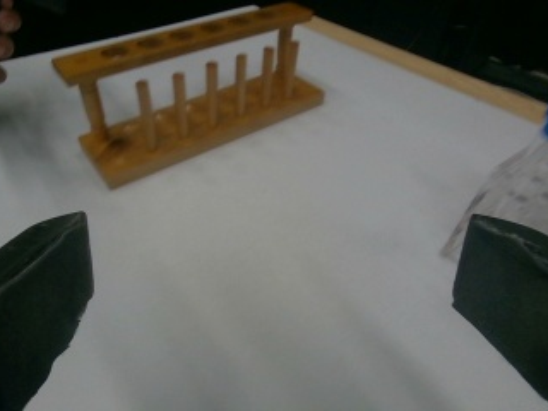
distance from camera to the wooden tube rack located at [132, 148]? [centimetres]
31.5

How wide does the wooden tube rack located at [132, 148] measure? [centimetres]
10.4

